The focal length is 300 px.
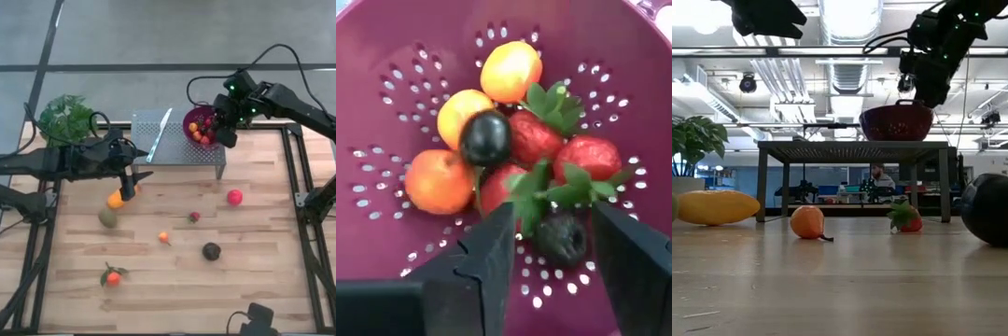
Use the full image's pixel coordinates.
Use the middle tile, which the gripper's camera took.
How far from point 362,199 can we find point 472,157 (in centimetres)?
5.0

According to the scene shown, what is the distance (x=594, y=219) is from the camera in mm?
101

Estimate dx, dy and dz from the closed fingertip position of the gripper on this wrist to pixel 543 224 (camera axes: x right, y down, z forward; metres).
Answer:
(-0.002, 0.007, 0.024)

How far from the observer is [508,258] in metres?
0.090

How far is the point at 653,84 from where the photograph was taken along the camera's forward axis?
0.402 ft

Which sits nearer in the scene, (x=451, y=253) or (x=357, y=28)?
(x=451, y=253)

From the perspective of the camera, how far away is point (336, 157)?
0.125 meters

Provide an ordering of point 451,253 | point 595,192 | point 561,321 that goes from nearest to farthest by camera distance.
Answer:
1. point 451,253
2. point 561,321
3. point 595,192

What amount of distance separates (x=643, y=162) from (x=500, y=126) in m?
0.064

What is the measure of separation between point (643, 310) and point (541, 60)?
0.122 metres

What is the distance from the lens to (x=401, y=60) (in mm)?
142

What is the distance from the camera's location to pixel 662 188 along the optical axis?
0.118 m

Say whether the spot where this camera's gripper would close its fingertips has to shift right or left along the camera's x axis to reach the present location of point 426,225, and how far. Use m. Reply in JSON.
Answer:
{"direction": "left", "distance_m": 0.055}

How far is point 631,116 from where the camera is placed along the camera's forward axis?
13.5 cm

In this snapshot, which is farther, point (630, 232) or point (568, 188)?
point (568, 188)

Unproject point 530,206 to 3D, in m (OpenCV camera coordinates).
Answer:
(0.012, 0.017, 0.133)

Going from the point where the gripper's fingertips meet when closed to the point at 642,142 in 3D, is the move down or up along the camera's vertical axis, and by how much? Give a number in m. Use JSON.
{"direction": "up", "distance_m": 0.029}

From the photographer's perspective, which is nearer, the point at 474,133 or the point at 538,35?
the point at 474,133

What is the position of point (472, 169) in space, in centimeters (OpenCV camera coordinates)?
(-1.3, 0.1, 13.5)

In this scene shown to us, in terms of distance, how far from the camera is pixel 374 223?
0.426 feet

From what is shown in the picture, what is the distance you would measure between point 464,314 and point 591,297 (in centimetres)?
7.4

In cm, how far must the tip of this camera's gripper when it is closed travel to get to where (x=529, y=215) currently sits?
2.6

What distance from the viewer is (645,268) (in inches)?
2.57

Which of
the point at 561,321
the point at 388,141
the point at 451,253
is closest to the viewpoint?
the point at 451,253

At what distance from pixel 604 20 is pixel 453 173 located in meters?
0.093

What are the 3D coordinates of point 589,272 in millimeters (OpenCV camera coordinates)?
(35, 43, 122)

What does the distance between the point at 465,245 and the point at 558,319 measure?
0.057m
